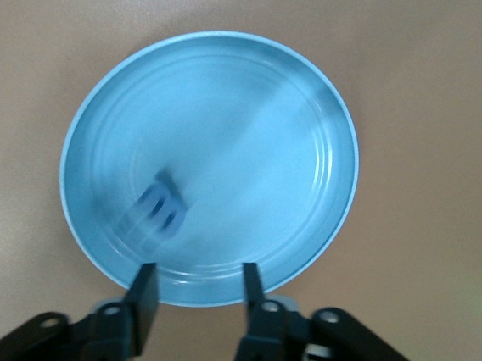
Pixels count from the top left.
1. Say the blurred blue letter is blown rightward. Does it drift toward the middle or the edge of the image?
the middle
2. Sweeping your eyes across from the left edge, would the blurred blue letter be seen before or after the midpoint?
before
